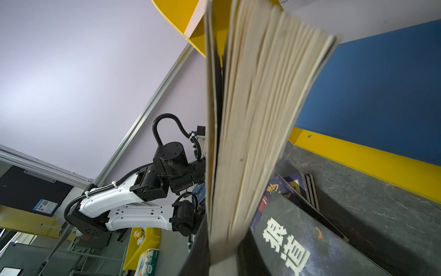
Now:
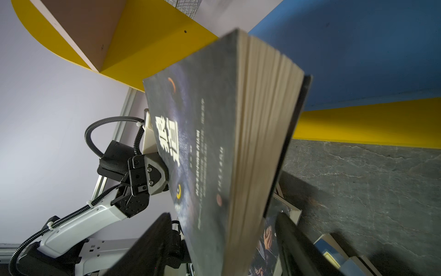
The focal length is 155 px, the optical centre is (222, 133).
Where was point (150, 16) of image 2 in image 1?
out of view
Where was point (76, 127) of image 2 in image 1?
[121, 76]
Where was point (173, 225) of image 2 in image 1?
[188, 196]
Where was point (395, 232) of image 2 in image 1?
out of view
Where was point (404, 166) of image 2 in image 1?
out of view
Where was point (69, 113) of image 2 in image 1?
[118, 60]
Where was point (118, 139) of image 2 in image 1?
[155, 100]
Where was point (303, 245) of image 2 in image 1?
on the gripper
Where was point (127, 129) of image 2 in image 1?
[166, 93]
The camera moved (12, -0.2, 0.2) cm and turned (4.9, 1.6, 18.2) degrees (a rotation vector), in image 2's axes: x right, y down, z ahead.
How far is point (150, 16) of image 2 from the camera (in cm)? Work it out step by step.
In image 1: out of view, so can't triangulate
Estimated depth ≈ 33.9 cm
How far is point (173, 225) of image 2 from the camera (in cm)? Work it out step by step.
In image 1: (188, 196)
Lens distortion: small, but non-square pixels can throw off triangulation
Estimated depth ≈ 60.7 cm
